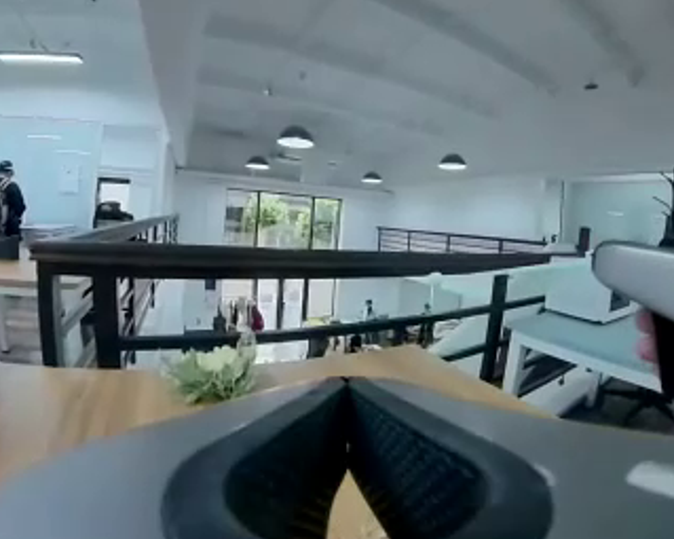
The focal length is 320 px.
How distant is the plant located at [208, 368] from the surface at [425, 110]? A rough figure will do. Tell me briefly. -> It's about 6.0 meters.
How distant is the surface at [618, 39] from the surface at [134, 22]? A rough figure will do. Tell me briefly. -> It's about 6.2 meters.
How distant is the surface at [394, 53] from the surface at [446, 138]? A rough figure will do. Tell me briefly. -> It's about 2.9 meters.
